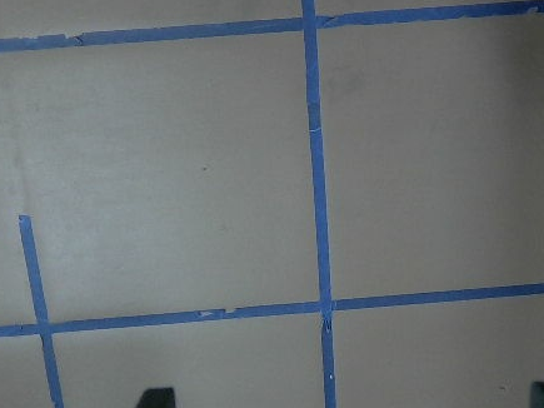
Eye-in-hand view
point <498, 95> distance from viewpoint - 0.46 metres
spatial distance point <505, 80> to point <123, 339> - 0.39 metres
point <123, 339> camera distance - 0.52 metres
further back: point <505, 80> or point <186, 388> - point <186, 388>
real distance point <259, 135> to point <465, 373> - 0.29 metres
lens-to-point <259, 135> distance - 0.48 metres
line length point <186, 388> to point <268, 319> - 0.10 metres
